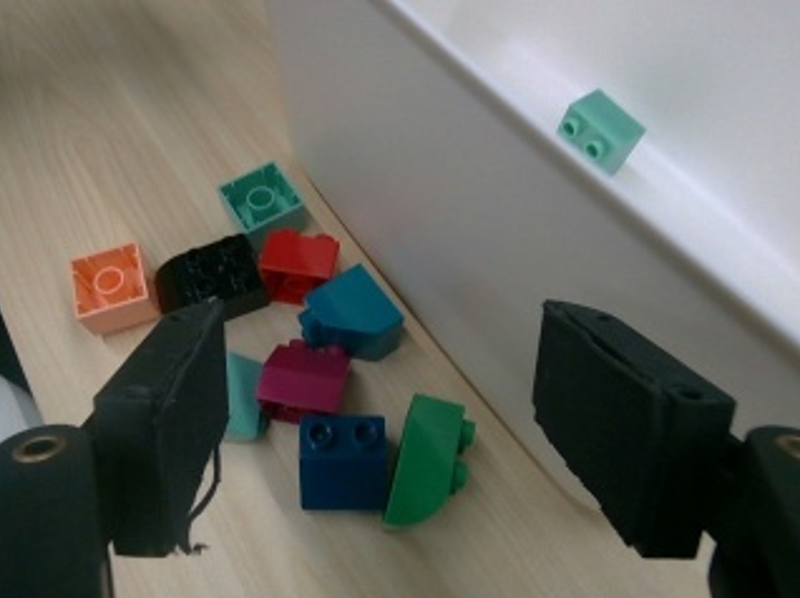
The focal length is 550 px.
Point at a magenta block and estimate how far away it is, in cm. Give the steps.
Pixel: (305, 373)
Opposite edges: (262, 375), (344, 390)
Span in the image = √((344 - 262)² + (390 - 375)²) = 83 px
Actual span ≈ 3.2 cm
Depth = focal length · actual span / span in the image = 550 · 3.2 / 83 = 21.2 cm
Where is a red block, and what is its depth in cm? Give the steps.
Pixel: (300, 257)
Opposite edges: (259, 262), (334, 272)
Span in the image = √((334 - 259)² + (272 - 262)²) = 76 px
Actual span ≈ 3.2 cm
Depth = focal length · actual span / span in the image = 550 · 3.2 / 76 = 23.2 cm
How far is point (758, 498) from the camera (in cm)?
6.0
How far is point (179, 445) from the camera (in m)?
0.074
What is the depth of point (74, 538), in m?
0.053
